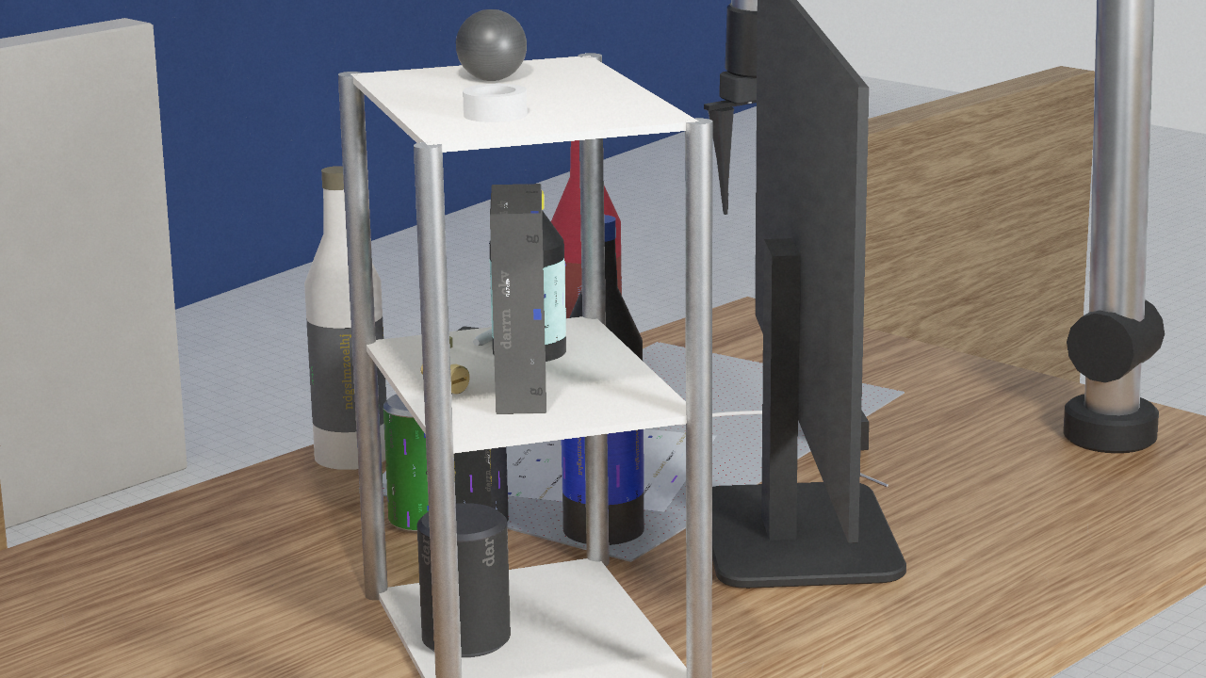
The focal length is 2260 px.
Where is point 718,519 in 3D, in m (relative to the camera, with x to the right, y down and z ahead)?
(0.108, 0.168, 2.114)

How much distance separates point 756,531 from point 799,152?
1.177 ft

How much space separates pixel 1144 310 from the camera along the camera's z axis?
7.471 feet

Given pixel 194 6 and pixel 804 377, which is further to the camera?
pixel 194 6

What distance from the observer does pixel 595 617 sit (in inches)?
75.98

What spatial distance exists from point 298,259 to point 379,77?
382.5 centimetres

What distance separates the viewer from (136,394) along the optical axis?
420.5 centimetres

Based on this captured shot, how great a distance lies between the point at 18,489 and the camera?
13.328 ft

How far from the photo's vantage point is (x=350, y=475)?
7.428 ft

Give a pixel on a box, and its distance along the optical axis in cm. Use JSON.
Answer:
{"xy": [518, 298], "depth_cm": 171.4}

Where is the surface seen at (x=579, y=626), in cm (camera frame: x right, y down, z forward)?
(-2.0, 24.3, 191.3)

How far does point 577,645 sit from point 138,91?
2.436 meters

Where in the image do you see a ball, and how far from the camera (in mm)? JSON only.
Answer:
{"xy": [491, 44], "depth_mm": 1777}

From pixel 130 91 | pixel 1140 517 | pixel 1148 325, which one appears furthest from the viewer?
pixel 130 91

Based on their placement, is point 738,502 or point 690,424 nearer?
point 690,424

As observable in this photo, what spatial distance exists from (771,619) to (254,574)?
18.48 inches

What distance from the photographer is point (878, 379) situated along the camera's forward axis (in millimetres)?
2515

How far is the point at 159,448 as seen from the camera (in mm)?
4272

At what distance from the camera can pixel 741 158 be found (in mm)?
6609
